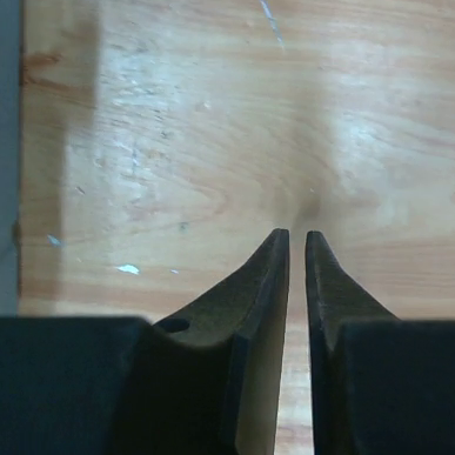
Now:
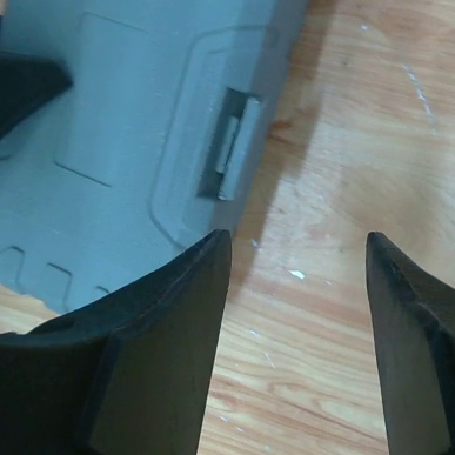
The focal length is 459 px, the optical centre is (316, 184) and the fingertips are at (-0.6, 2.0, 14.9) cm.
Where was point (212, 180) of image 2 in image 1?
out of view
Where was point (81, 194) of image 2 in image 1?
out of view
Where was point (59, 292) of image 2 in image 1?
out of view
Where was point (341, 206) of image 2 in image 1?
[168, 168]
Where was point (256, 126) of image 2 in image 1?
out of view
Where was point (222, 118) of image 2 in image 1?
out of view
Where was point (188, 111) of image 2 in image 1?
out of view
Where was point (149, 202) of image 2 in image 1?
out of view
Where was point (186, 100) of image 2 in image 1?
out of view
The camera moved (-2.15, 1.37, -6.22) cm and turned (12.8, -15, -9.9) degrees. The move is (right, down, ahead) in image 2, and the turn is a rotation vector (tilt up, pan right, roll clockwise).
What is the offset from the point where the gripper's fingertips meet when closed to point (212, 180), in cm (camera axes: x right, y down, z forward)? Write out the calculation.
In image 1: out of view, so can't triangulate
Depth by eye ≈ 18.1 cm
Right of the camera = (x - centre x) · depth / focal length = (212 - 316) · 18.1 / 459 = -4.1 cm
Down from the camera = (y - centre y) · depth / focal length = (180 - 184) · 18.1 / 459 = -0.2 cm
From the fingertips = (right, down, depth) - fingertips = (-4.1, -0.2, 18.1) - (-0.6, 2.0, 14.9) = (-3.5, -2.2, 3.2) cm
Between the fingers? no
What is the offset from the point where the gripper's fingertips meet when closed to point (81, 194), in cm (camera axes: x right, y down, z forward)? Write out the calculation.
In image 1: out of view, so can't triangulate
Depth by eye ≈ 19.2 cm
Right of the camera = (x - centre x) · depth / focal length = (81 - 316) · 19.2 / 459 = -9.8 cm
Down from the camera = (y - centre y) · depth / focal length = (194 - 184) · 19.2 / 459 = 0.4 cm
From the fingertips = (right, down, depth) - fingertips = (-9.8, 0.4, 19.2) - (-0.6, 2.0, 14.9) = (-9.2, -1.6, 4.3) cm
Between the fingers? no
